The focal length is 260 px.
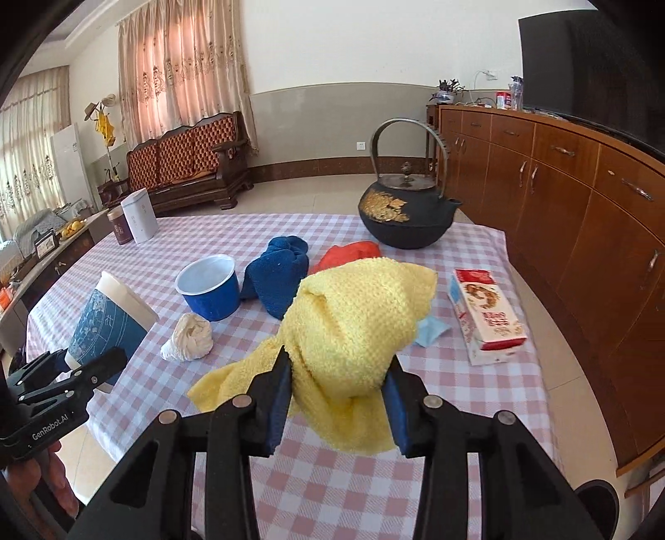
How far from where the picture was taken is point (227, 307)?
0.281 meters

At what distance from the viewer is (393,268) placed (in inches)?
4.05

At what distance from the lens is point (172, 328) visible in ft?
0.913

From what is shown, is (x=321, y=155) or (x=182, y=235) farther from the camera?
(x=321, y=155)

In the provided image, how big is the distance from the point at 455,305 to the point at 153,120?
333.2 centimetres

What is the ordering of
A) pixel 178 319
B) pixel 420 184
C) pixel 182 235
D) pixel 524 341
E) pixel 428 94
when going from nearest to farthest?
1. pixel 524 341
2. pixel 178 319
3. pixel 420 184
4. pixel 182 235
5. pixel 428 94

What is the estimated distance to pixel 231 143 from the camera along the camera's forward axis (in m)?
1.861

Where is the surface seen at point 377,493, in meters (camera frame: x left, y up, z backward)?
(-0.029, -0.144, -0.132)

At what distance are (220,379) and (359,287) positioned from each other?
9.3 cm

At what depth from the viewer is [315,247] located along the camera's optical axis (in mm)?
399

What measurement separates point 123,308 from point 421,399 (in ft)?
0.631

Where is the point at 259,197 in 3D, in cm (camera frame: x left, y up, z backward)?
(67.9, 79.1, -210.5)

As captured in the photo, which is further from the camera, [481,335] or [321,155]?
[321,155]

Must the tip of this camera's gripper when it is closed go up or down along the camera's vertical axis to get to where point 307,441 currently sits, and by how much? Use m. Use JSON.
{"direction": "down", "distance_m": 0.083}

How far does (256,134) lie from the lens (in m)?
2.166

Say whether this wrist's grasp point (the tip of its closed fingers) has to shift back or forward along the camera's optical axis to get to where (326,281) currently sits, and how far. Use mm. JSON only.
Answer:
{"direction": "back", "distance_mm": 23}

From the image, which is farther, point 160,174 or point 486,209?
point 160,174

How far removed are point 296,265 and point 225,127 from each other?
2458mm

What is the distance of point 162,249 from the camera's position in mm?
468

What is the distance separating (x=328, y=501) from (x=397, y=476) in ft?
0.171

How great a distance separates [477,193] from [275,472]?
1655 mm

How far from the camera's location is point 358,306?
96mm

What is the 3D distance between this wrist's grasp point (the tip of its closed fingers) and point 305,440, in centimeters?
9.6

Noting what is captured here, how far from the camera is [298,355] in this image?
0.106 metres

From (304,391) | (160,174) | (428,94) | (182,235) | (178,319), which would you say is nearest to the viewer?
(304,391)

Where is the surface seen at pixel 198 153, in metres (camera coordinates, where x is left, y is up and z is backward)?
(1.380, 1.339, -2.057)

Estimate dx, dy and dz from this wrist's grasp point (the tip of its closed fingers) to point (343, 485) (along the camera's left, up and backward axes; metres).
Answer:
(-0.005, -0.104, -0.011)
